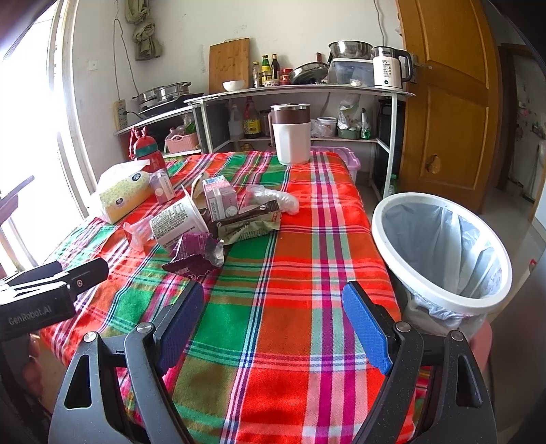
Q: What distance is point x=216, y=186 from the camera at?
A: Close to 26.6 cm.
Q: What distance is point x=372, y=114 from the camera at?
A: Close to 113.7 cm.
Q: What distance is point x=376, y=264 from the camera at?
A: Close to 20.0 cm.
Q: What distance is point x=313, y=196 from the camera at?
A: Close to 31.9 cm.
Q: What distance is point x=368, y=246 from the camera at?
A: Close to 22.4 cm.
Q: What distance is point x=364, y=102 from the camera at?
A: Close to 110.4 cm.
